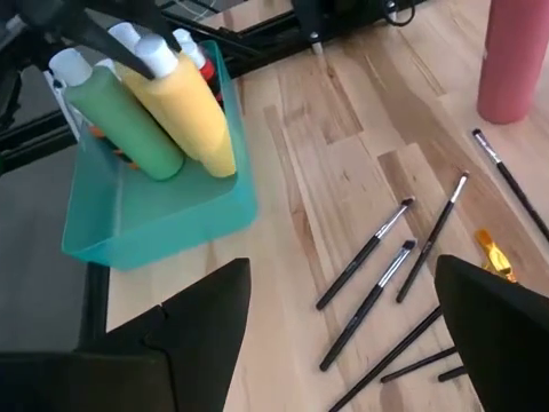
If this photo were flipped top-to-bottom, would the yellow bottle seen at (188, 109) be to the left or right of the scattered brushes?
Left
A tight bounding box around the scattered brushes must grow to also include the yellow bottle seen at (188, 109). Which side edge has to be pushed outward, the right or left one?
Left
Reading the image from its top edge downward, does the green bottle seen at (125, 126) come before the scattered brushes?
Yes
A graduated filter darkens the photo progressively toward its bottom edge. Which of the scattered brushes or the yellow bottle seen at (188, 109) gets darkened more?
The scattered brushes
